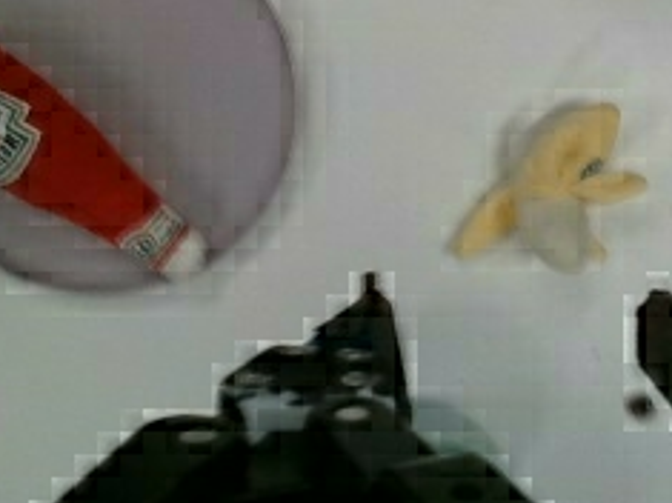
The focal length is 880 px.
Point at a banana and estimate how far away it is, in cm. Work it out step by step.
Pixel: (553, 187)
Edge pixels: (526, 250), (618, 109)
Size in the image = sqrt((618 - 526)^2 + (250 - 109)^2) = 168 px
True size: about 10.7 cm
Distance = focal length * true size / size in the image = 880 * 10.7 / 168 = 56.0 cm
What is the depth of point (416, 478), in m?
0.087
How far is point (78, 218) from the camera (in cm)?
52.9
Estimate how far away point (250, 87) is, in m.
0.558
